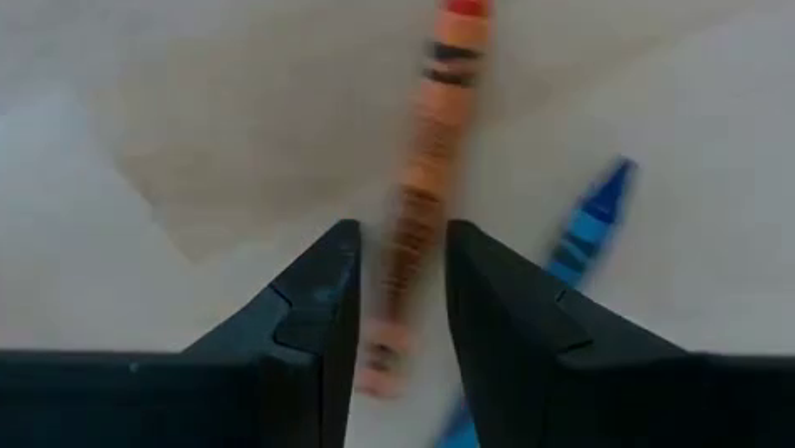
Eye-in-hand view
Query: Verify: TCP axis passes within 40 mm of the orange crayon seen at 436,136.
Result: Yes.
